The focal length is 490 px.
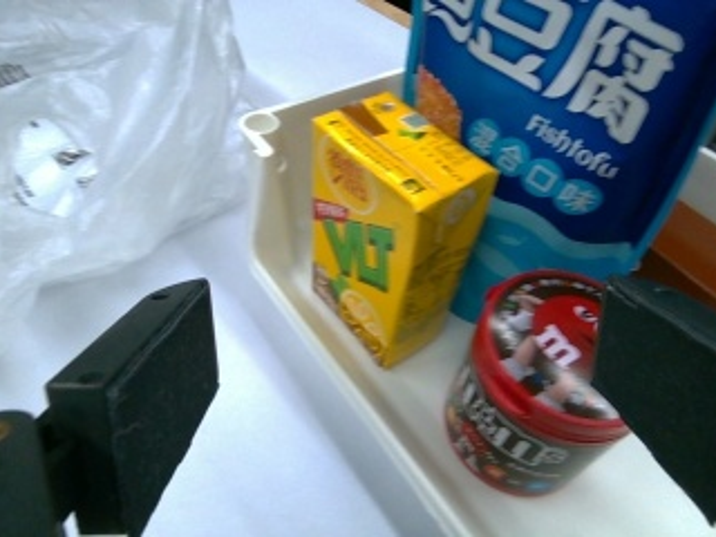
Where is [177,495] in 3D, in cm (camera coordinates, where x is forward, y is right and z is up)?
(20.2, -7.5, -9.5)

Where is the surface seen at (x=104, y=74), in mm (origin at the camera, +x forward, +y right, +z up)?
(213, -111, 85)

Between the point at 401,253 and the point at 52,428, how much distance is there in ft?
0.449

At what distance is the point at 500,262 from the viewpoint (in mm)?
224

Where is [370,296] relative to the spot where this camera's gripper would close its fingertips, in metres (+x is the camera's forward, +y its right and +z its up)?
(0.107, -0.005, -0.004)

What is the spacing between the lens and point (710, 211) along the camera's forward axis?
0.253 m

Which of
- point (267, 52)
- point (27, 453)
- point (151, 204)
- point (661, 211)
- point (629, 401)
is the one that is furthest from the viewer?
point (267, 52)

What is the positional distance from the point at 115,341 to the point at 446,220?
0.426 ft

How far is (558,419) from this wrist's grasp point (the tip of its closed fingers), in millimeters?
79

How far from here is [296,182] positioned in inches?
10.90

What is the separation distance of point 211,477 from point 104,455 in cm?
16.3

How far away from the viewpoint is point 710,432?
0.067 m

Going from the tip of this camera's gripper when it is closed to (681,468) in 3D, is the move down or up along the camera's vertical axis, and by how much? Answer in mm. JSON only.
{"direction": "down", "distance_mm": 22}

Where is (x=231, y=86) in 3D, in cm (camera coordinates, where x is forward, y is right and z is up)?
(27.4, -7.1, 10.3)

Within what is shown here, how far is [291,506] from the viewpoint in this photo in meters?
0.202

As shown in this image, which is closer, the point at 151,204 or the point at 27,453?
the point at 27,453

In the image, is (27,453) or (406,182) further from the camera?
(406,182)

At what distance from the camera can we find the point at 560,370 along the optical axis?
160 millimetres

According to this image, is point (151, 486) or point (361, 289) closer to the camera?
point (151, 486)

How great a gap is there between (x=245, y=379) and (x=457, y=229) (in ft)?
0.414

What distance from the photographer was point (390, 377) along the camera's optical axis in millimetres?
241

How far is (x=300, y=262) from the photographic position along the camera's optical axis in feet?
0.922

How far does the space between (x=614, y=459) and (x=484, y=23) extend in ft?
0.659

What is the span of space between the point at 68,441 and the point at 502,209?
0.597 feet

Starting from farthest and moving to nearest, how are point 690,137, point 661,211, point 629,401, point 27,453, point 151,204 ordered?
point 151,204 → point 661,211 → point 690,137 → point 629,401 → point 27,453

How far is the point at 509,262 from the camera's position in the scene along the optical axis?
0.221 m

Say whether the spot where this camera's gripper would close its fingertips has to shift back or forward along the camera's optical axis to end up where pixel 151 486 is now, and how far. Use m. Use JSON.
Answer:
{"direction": "back", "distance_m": 0.044}
